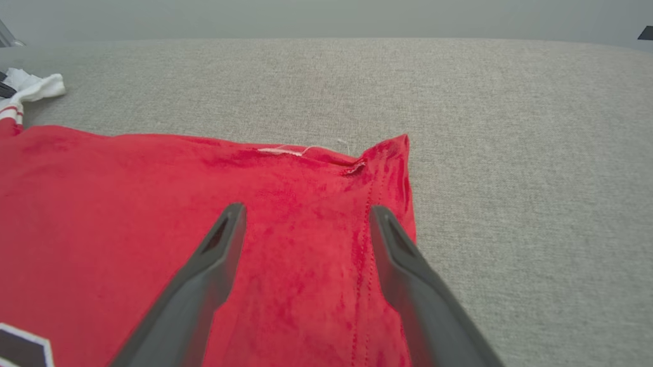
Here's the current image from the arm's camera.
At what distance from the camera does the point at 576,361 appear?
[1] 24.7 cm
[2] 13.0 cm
2

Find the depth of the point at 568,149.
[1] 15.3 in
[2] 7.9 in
2

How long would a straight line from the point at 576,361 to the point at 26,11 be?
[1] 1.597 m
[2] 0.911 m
2

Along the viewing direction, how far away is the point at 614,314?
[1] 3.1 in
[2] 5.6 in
2

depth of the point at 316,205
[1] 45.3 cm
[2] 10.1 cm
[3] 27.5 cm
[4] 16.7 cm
4

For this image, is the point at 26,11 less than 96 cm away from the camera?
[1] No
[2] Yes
2

